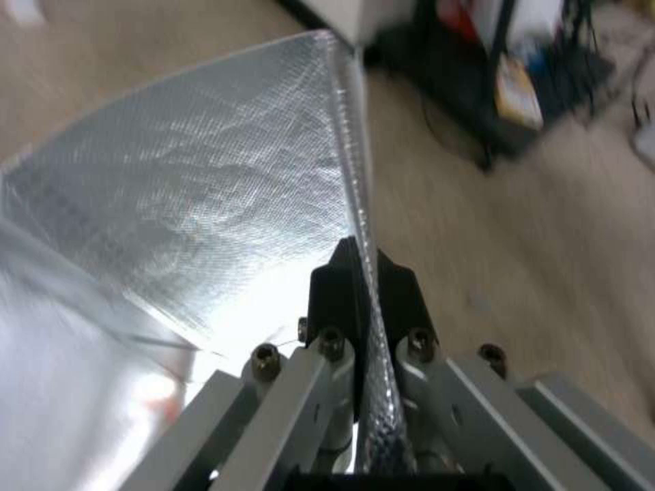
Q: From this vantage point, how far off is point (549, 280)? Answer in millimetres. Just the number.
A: 599
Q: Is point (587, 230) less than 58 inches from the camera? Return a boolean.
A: true
